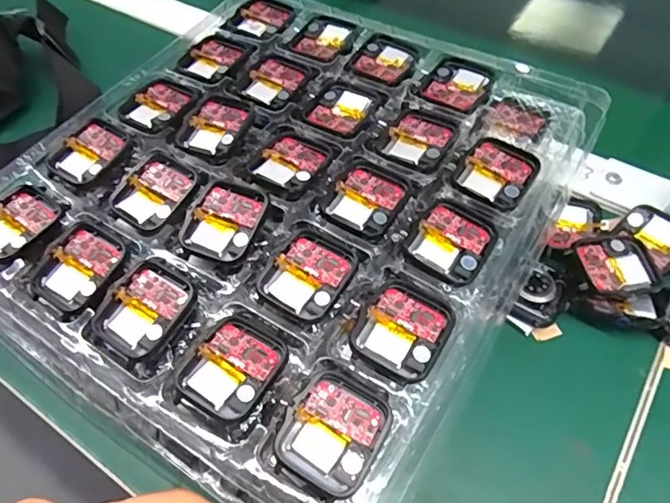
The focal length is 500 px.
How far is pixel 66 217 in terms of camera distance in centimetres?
25.4

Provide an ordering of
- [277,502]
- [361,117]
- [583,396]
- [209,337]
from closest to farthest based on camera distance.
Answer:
1. [277,502]
2. [209,337]
3. [583,396]
4. [361,117]

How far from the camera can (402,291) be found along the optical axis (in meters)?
0.233

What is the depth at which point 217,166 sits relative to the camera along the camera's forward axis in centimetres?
27.3

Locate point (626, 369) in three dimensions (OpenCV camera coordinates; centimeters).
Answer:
(15.4, 6.3, 27.2)

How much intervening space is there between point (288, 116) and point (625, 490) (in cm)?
26.2

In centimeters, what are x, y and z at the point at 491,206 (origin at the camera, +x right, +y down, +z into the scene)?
(8.0, -2.3, 26.7)

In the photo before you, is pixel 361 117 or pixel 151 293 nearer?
pixel 151 293

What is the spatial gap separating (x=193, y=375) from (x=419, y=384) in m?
0.097

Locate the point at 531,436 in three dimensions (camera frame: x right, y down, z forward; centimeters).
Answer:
(9.8, 9.4, 25.2)

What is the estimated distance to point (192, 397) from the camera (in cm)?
19.8

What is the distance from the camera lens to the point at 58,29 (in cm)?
41.6

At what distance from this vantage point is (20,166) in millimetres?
274

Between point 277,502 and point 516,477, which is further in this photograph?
point 516,477

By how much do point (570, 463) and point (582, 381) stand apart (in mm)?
44

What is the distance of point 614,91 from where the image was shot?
1.205m

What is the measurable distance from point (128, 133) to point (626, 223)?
30.2 centimetres

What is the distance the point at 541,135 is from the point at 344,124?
0.383 ft

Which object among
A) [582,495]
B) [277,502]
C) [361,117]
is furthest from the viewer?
[361,117]

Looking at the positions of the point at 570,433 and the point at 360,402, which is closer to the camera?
the point at 360,402

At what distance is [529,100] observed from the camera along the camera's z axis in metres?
0.321

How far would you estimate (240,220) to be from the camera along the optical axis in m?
0.248

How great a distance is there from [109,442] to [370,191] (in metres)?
0.187
